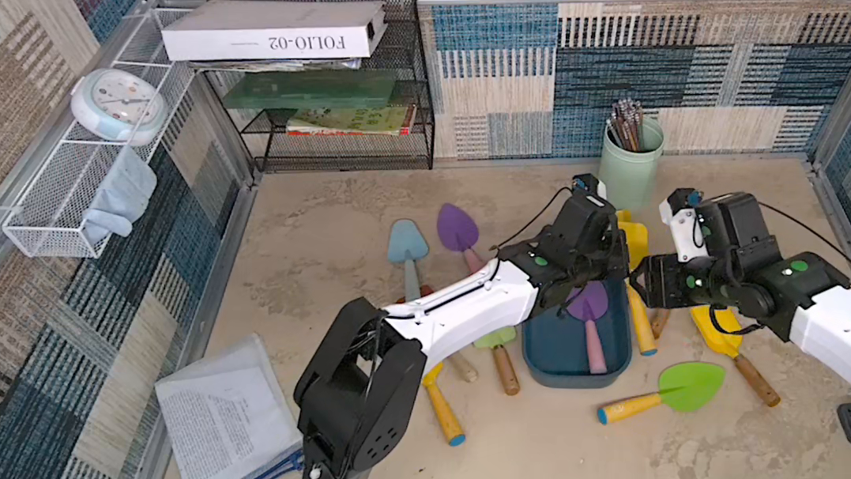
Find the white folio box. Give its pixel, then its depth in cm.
(335, 28), 79.9 cm
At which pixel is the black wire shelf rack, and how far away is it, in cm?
(374, 116), 103.3 cm
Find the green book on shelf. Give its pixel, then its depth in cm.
(255, 90), 100.3 cm
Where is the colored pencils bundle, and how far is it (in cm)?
(626, 120), 105.2 cm
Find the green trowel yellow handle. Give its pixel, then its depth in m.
(688, 386), 0.927 m
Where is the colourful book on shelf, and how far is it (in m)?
(386, 120), 1.026 m
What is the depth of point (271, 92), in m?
0.998
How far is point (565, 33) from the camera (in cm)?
105.1
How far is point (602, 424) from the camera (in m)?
0.869
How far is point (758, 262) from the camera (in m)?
0.632
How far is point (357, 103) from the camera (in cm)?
95.5
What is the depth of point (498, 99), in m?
1.153
